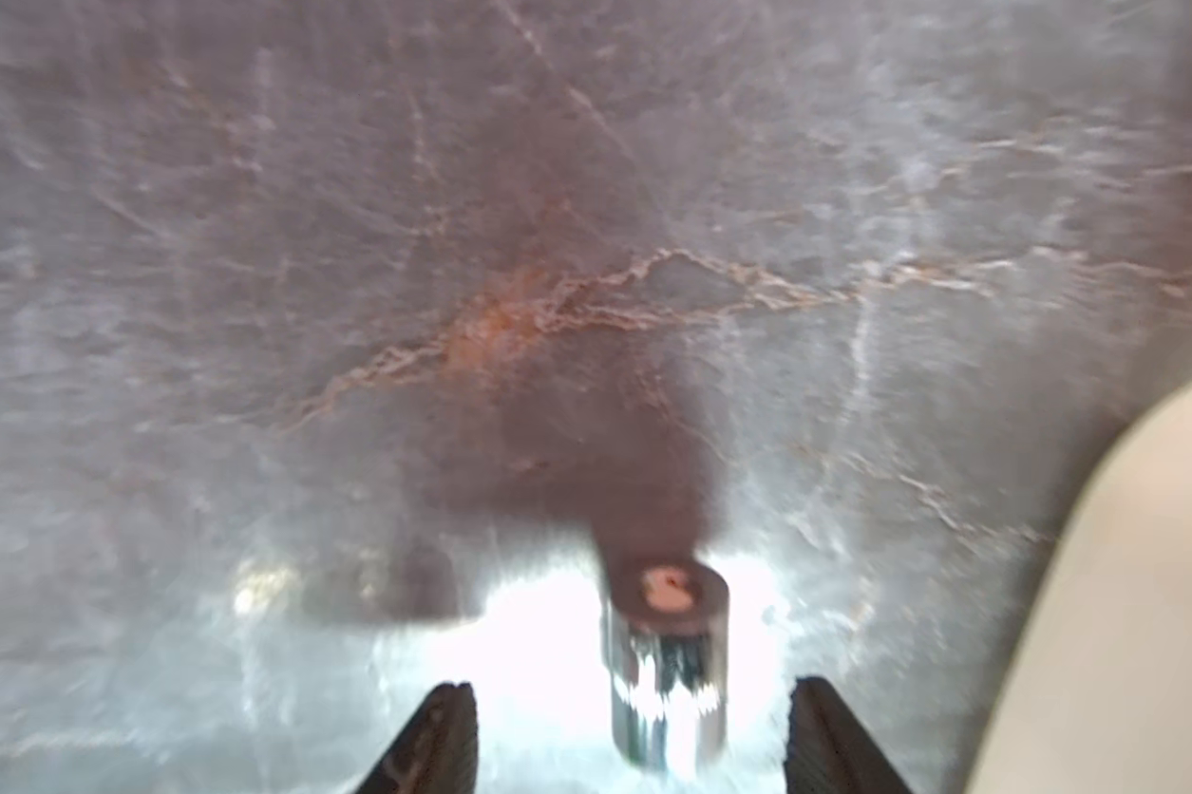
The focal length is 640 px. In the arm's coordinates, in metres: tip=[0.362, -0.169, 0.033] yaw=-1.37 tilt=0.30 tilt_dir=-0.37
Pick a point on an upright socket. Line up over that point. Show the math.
Upright socket: pixel (666, 662)
Where the gripper would land: (626, 698)
Offset right in the image ~ 0.006 m
Offset up in the image ~ 0.006 m
Image right, in the arm's axes = (cos(yaw), sin(yaw)) = (cos(-1.37), sin(-1.37)) = (0.199, -0.980)
Image up, in the arm's axes = (-sin(yaw), cos(yaw)) = (0.980, 0.199)
Move = offset right * image right + offset up * image up = 0.006 * (0.199, -0.980) + 0.006 * (0.980, 0.199) = (0.007, -0.005) m
Goal = tip + move = (0.362, -0.169) + (0.007, -0.005) = (0.369, -0.174) m
Length of the move = sqrt(0.007**2 + (-0.005)**2) = 0.009 m
Lined up before moving (within 0.02 m)? 0.009 < 0.02, so yes
